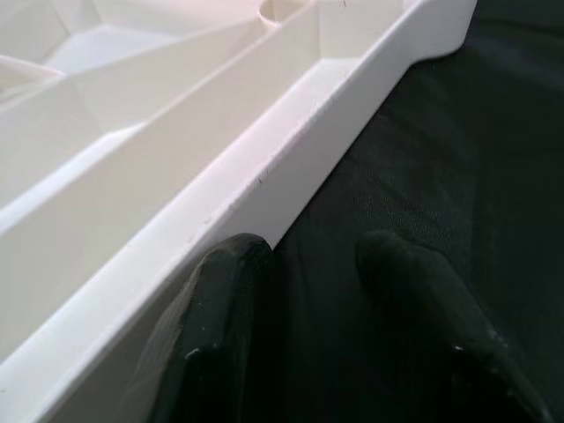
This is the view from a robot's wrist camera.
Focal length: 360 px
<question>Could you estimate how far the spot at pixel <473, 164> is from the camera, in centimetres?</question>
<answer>13.9 cm</answer>
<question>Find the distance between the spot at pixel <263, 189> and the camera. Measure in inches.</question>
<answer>3.7 in</answer>
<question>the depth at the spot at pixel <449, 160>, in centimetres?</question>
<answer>14.2 cm</answer>
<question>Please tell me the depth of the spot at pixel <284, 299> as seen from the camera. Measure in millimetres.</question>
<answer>108 mm</answer>
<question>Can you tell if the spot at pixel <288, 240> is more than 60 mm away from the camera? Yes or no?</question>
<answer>yes</answer>
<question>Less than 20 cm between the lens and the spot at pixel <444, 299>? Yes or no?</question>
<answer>yes</answer>
